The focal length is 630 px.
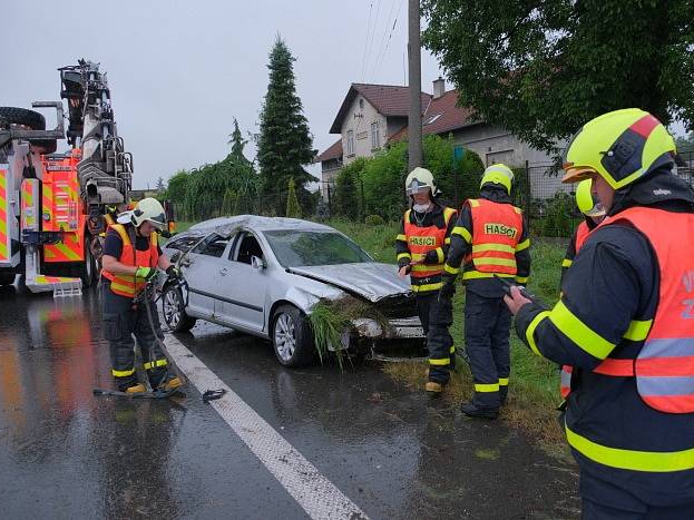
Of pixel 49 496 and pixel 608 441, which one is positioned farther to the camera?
pixel 49 496

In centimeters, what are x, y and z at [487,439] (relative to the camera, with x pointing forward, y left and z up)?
(437, -99, -126)

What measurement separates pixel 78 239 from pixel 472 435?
989cm

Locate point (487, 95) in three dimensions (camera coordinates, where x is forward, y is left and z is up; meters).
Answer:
(12.16, -2.74, 3.22)

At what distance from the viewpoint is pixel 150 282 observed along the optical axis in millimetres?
5783

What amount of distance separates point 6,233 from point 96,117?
2.58 meters

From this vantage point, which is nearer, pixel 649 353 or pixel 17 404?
pixel 649 353

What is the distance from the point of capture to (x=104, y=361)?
682cm

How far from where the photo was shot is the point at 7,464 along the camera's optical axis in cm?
414

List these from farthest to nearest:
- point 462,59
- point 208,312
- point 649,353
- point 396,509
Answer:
point 462,59 > point 208,312 > point 396,509 > point 649,353

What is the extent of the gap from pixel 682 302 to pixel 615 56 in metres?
8.66

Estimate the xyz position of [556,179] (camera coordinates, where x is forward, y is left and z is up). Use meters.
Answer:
(14.32, -4.83, 1.85)

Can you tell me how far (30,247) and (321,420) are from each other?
8780mm

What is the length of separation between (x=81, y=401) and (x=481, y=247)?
3636mm

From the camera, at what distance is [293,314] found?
6.21 meters

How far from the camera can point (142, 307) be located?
577 centimetres

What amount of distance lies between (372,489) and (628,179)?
2448mm

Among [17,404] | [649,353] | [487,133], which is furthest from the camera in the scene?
[487,133]

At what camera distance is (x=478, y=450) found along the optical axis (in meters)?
4.19

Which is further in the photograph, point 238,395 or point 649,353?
point 238,395

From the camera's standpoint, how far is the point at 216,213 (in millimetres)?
36804

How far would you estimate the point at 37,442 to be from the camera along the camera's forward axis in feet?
14.8

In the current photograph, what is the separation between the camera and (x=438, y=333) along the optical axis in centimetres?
536
